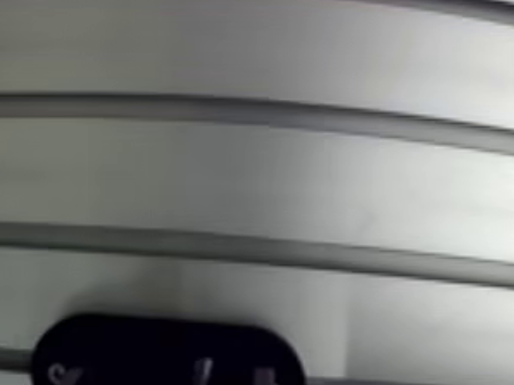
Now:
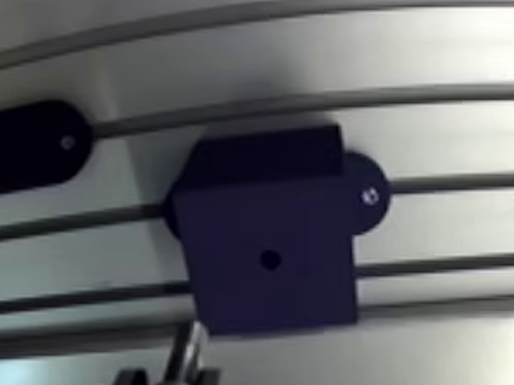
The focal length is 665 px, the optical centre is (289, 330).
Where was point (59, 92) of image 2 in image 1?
[273, 323]
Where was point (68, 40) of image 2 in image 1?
[299, 254]
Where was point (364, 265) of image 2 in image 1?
out of view
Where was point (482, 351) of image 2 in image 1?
out of view
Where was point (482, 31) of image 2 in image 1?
out of view
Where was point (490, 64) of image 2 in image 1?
out of view
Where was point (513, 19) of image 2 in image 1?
out of view
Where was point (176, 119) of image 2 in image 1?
out of view
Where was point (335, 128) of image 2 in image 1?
out of view
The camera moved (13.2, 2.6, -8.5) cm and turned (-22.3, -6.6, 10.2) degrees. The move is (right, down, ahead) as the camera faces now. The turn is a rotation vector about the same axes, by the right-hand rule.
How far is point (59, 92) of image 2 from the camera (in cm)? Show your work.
Same point in image 1: (273, 323)
Lens distortion: too large to triangulate
Estimated depth ≈ 31.3 cm
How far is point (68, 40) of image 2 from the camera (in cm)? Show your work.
Same point in image 1: (299, 254)
Lens distortion: too large to triangulate
Estimated depth ≈ 30.4 cm
